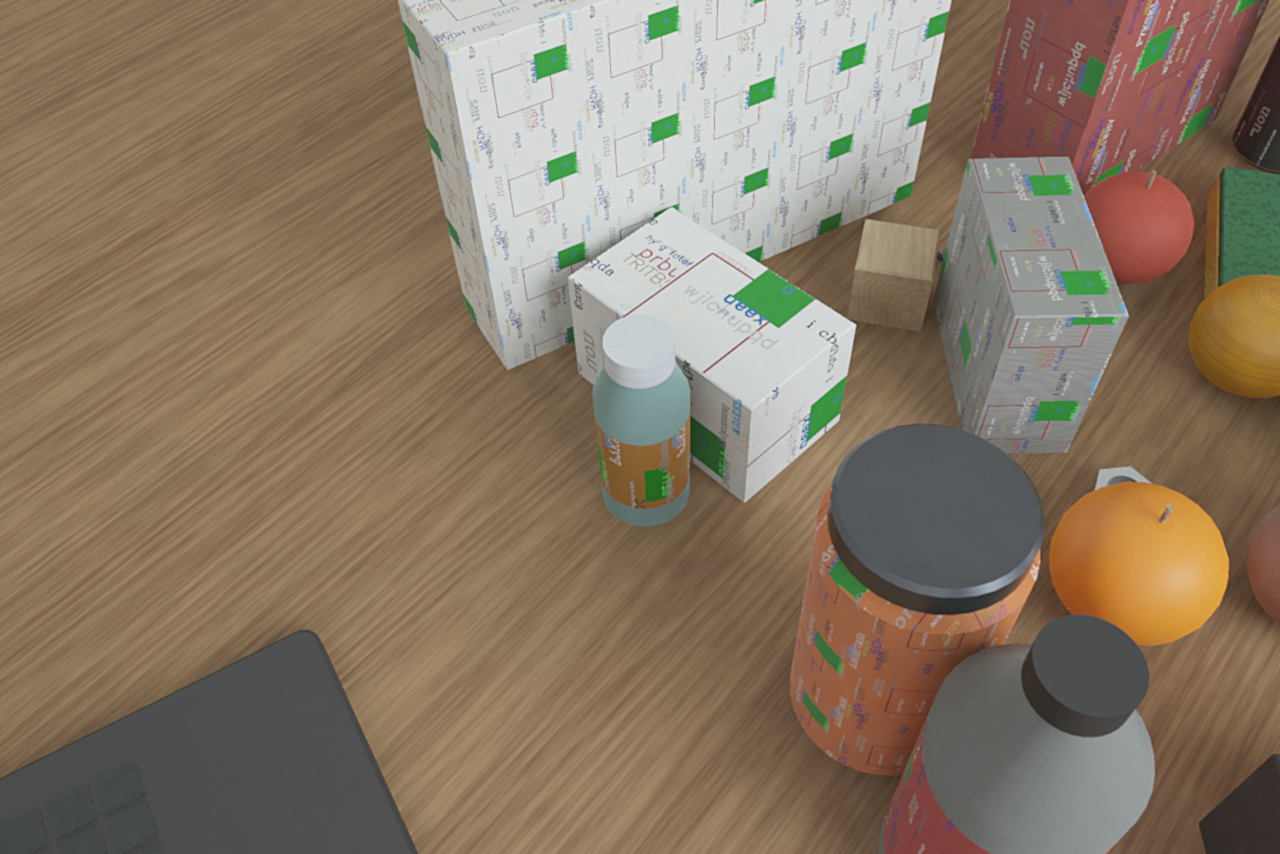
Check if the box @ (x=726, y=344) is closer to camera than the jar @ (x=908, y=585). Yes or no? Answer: no
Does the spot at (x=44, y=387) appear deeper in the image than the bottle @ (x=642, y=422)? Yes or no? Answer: yes
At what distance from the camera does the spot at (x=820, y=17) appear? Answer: ~52.8 cm
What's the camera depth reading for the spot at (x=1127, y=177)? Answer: ~58.8 cm
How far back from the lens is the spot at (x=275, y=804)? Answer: ~43.4 cm
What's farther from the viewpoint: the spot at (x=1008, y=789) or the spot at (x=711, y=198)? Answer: the spot at (x=711, y=198)
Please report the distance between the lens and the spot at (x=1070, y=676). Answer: ~29.0 cm
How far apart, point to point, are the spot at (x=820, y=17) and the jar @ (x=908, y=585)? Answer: ~31.2 cm
